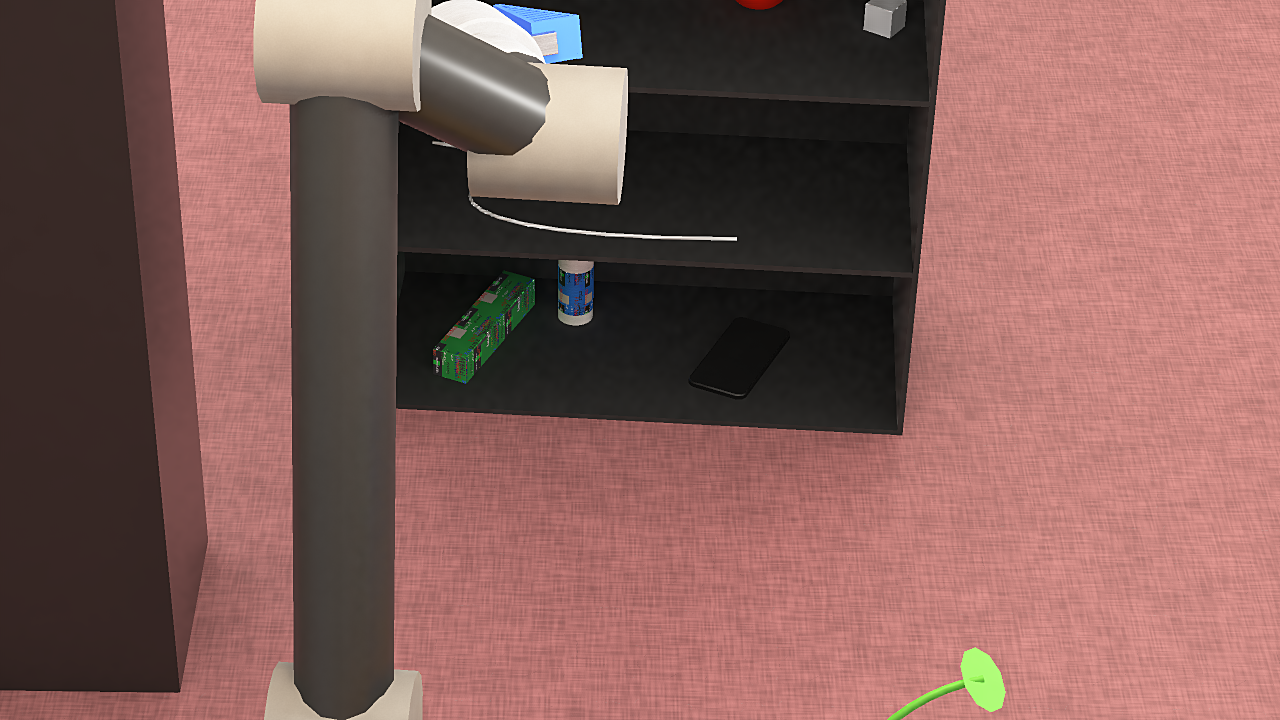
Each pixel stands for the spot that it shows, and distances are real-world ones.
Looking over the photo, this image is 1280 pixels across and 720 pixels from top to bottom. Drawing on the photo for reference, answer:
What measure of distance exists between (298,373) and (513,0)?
1.88m

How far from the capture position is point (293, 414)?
151.6cm

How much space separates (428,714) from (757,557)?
1.494 feet

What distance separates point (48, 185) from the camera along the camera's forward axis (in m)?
2.64

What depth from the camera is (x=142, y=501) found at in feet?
9.40

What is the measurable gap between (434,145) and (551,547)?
57.1 centimetres

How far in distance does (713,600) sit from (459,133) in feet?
5.74

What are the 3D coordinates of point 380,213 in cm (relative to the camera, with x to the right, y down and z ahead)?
(-13.6, -7.7, 146.3)

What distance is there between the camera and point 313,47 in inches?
55.56

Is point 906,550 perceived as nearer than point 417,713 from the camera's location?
No

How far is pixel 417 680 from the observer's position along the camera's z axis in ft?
5.25

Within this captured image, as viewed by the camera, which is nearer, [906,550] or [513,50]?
[513,50]

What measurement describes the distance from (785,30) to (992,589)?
0.69 meters

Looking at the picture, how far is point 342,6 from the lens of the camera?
1410 millimetres

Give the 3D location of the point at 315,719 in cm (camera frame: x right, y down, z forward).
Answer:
(-18.2, 20.1, 156.9)

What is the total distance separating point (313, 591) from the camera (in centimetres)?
154.2

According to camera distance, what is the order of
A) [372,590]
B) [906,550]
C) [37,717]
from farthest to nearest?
[906,550]
[37,717]
[372,590]

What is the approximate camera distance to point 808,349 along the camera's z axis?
3563 mm

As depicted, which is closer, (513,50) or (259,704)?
(513,50)

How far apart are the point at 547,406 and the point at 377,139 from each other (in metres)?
2.01

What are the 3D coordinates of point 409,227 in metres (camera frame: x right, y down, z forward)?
(-0.275, -0.158, 3.345)

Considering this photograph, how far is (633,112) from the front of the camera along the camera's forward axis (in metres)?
3.52

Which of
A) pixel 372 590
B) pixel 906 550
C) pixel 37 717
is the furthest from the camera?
pixel 906 550
